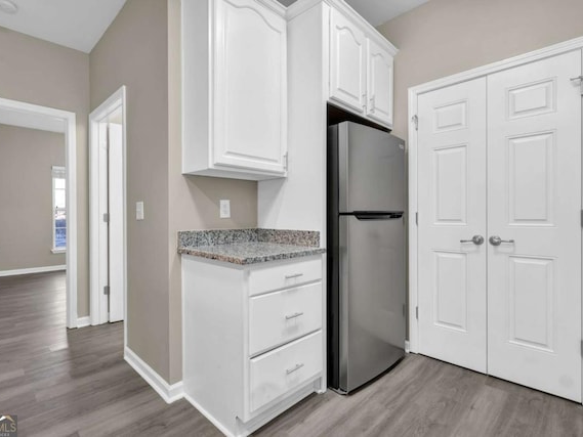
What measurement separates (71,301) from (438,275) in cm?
321

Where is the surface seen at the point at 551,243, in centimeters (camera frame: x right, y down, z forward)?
(154, 15, 193)

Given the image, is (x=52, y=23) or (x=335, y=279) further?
(x=52, y=23)

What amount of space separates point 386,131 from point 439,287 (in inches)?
50.2

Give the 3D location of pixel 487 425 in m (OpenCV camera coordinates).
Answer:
(1.01, 1.07, 1.67)

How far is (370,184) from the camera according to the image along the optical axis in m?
2.01

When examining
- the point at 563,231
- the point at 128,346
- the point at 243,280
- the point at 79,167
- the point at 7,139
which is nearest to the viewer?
the point at 243,280

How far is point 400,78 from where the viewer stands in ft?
8.31

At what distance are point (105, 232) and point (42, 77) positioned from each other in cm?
149

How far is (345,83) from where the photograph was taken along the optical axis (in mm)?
2032

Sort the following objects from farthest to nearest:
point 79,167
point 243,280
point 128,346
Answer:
1. point 79,167
2. point 128,346
3. point 243,280

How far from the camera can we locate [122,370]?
215cm

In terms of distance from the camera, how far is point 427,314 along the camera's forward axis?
7.91 feet

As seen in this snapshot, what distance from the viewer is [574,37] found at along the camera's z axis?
1.85 meters

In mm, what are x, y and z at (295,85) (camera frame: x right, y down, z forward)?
(23, -852, 2020)

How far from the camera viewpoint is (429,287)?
240 centimetres

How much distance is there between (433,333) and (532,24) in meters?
2.12

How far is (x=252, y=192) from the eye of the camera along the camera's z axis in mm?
2245

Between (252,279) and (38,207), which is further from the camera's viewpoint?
(38,207)

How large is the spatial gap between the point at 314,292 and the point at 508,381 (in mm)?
1429

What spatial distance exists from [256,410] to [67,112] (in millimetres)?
3033

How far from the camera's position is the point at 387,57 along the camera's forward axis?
2484 mm

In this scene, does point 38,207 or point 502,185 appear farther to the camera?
point 38,207
